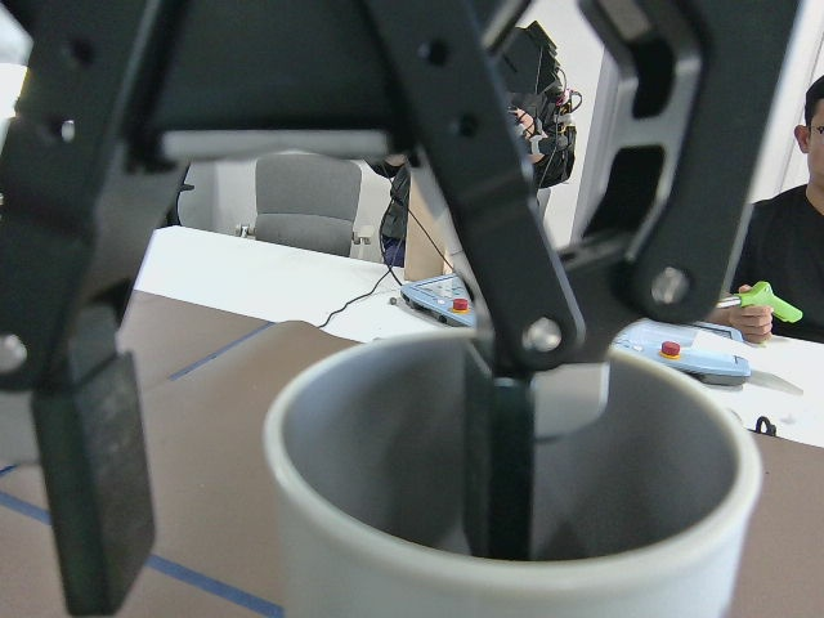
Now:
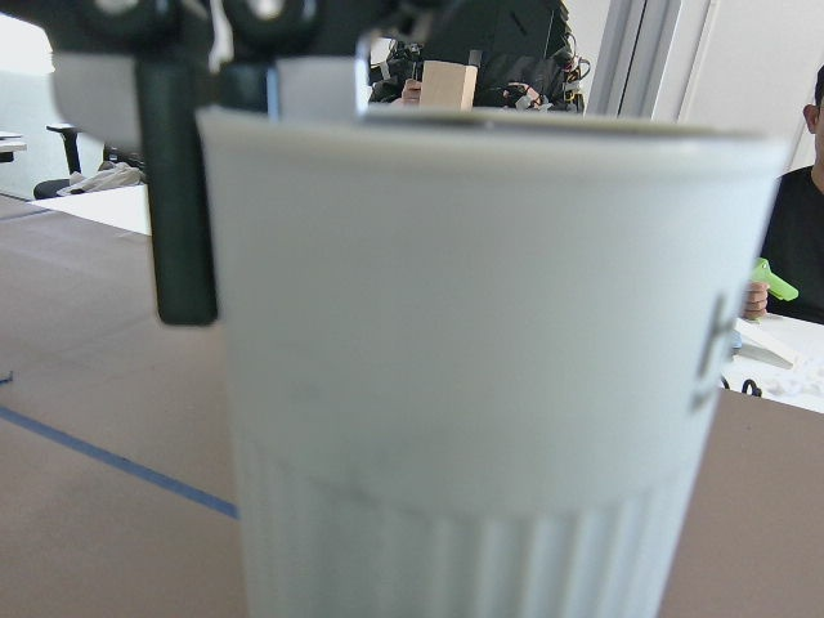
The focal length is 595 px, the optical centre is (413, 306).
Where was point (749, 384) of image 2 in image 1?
[763, 421]
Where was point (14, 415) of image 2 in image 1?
[24, 504]
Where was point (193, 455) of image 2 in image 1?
[207, 539]
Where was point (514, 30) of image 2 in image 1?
[504, 68]
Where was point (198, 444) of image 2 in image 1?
[212, 527]
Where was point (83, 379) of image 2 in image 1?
hidden
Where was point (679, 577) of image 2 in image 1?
out of view
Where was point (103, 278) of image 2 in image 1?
hidden
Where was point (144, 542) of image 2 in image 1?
out of view
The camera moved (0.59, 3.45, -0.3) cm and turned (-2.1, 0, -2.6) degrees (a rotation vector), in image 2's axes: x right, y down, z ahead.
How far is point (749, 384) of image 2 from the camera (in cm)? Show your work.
Same point in image 1: (763, 421)
Lens distortion: small
Without the rotation = (763, 421) rotated by (2.1, 0, 2.6) degrees = (756, 414)
Parallax in y = 414 - 384 = 30 px
Pixels from centre = 414 - 306 = 108 px
Depth = (focal length × move down - pixels from centre × move ahead) / parallax = (595 × 3.45 - 108 × (-0.3)) / 30 = (2052.75 - (-32.4)) / 30 = 2085.15 / 30 = 69.5 cm
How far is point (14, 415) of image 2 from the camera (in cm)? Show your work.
Same point in image 1: (24, 504)
Lens distortion: small
Without the rotation = (24, 504) rotated by (2.1, 0, 2.6) degrees = (20, 463)
Parallax in y = 463 - 415 = 48 px
Pixels from centre = 463 - 306 = 157 px
Depth = (focal length × move down - pixels from centre × move ahead) / parallax = (595 × 3.45 - 157 × (-0.3)) / 48 = (2052.75 - (-47.1)) / 48 = 2099.85 / 48 = 43.7 cm
